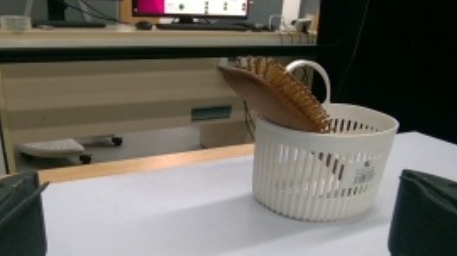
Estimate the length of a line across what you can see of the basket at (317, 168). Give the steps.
Physical size: about 14.6 cm
Edges: (258, 118), (379, 179)
Size in the image = sqrt((379 - 258)^2 + (179 - 118)^2) = 136 px
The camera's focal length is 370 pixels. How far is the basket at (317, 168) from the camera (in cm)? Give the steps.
Depth = focal length * physical size / size in the image = 370 * 14.6 / 136 = 39.7 cm
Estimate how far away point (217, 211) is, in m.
0.414
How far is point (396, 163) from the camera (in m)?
0.566
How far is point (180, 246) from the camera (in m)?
0.348
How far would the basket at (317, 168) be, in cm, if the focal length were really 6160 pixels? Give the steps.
Depth = focal length * physical size / size in the image = 6160 * 14.6 / 136 = 661.3 cm
